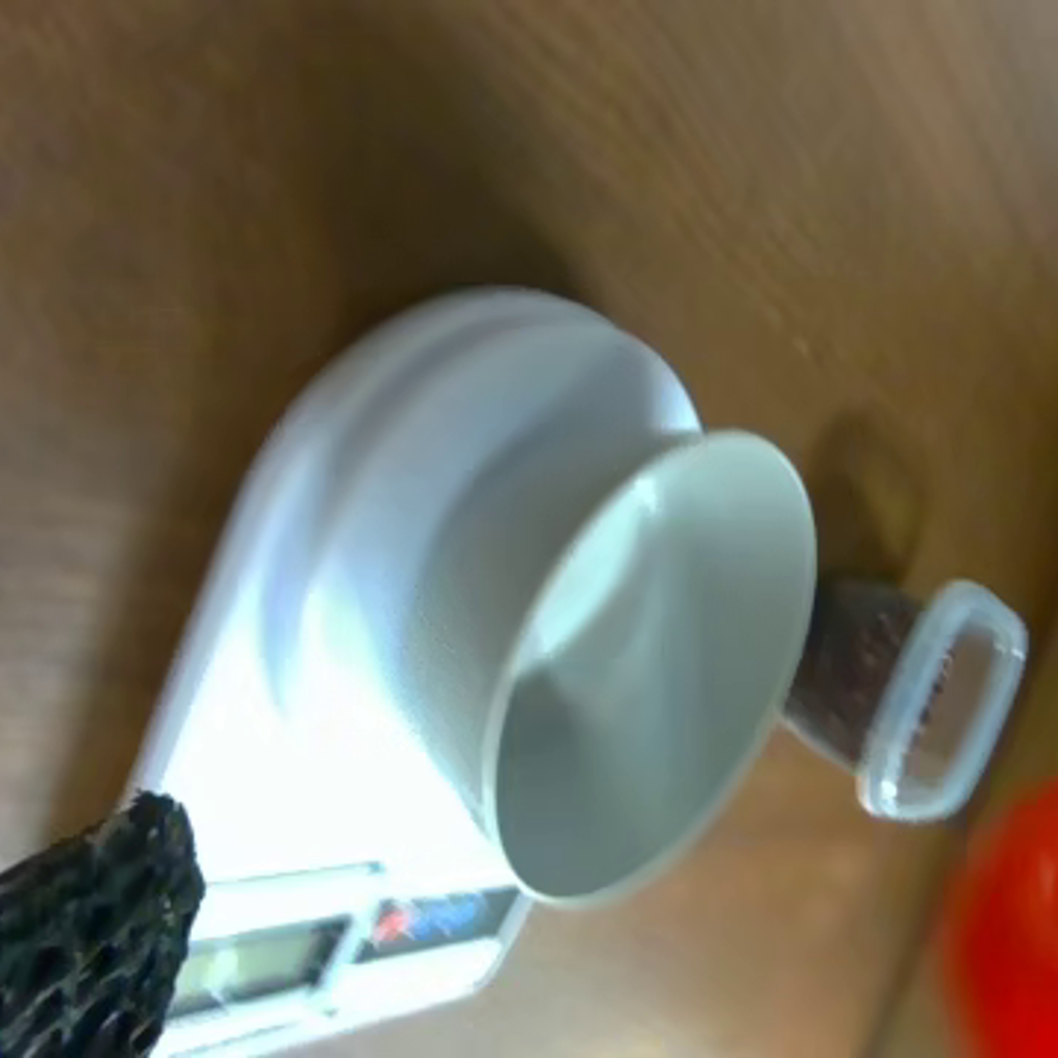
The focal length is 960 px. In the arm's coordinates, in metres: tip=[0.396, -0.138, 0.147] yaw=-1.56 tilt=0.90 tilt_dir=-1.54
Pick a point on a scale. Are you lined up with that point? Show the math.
Scale: pixel (362, 909)
Going straight down, the gripper lands at: (22, 478)
Error right in the image ≈ 0.045 m
Error up in the image ≈ -0.139 m
Image right, in the arm's axes = (cos(yaw), sin(yaw)) = (cos(-1.56), sin(-1.56)) = (0.011, -1.000)
Image up, in the arm's axes = (-sin(yaw), cos(yaw)) = (1.000, 0.011)
Move = error right × image right + error up × image up = 0.045 × (0.011, -1.000) + (-0.139) × (1.000, 0.011) = (-0.139, -0.047) m
Target = tip + move = (0.396, -0.138) + (-0.139, -0.047) = (0.257, -0.185) m
Length of the move = √((-0.139)² + (-0.047)²) = 0.147 m
Lined up (within 0.02 m)? 0.147 ≥ 0.02, so no
